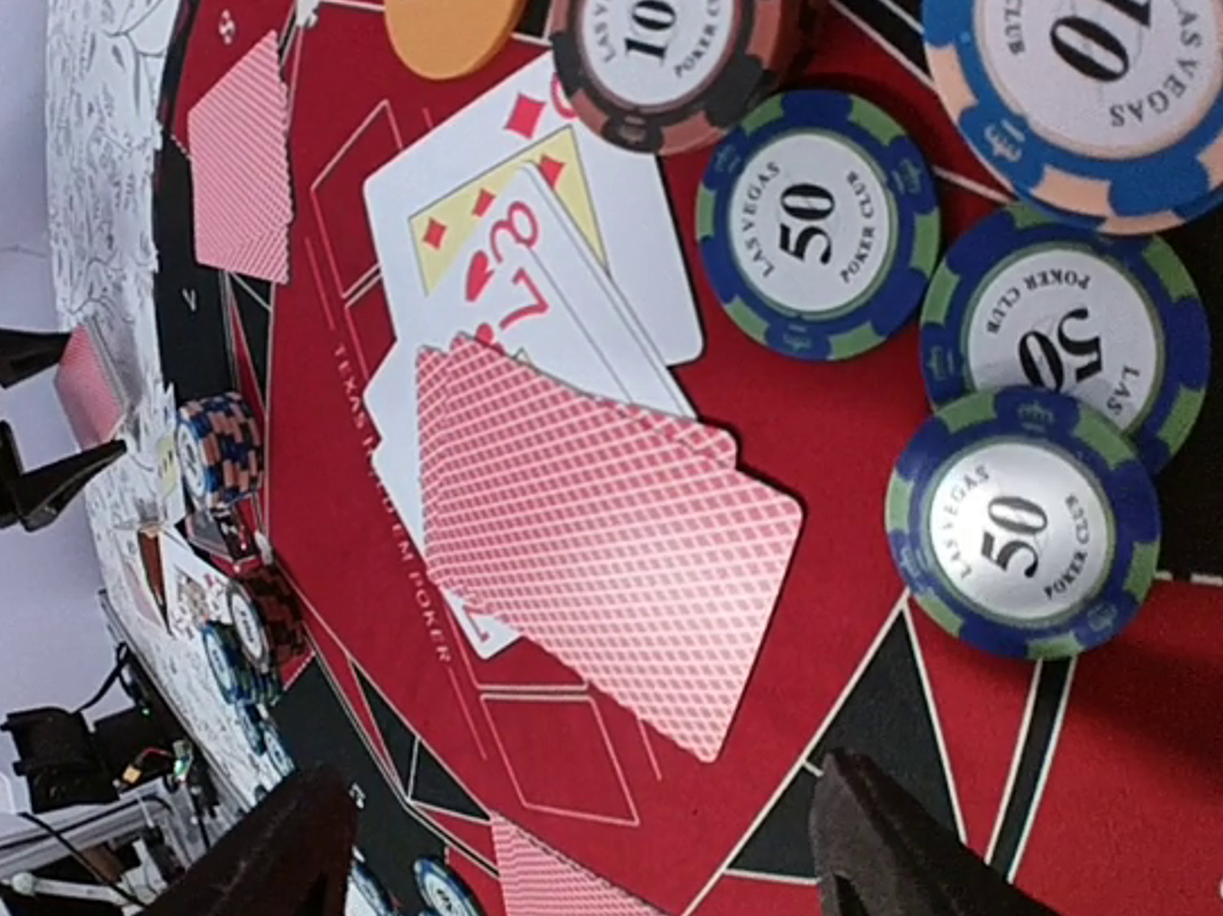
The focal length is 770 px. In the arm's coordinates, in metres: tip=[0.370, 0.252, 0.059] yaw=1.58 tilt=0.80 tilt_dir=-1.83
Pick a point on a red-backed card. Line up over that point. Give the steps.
Red-backed card: at (587, 529)
Going straight down, the gripper lands at: (774, 654)
Gap right in the image ~ -0.044 m
Gap up in the image ~ 0.012 m
Image right, in the arm's axes = (cos(yaw), sin(yaw)) = (cos(1.58), sin(1.58)) = (-0.009, 1.000)
Image up, in the arm's axes = (-sin(yaw), cos(yaw)) = (-1.000, -0.009)
Move = gap right * image right + gap up * image up = -0.044 * (-0.009, 1.000) + 0.012 * (-1.000, -0.009) = (-0.012, -0.044) m
Goal = tip + move = (0.370, 0.252) + (-0.012, -0.044) = (0.358, 0.208) m
Distance to move = sqrt((-0.012)**2 + (-0.044)**2) = 0.046 m
Lined up already (within 0.02 m)? 0.046 >= 0.02, so no
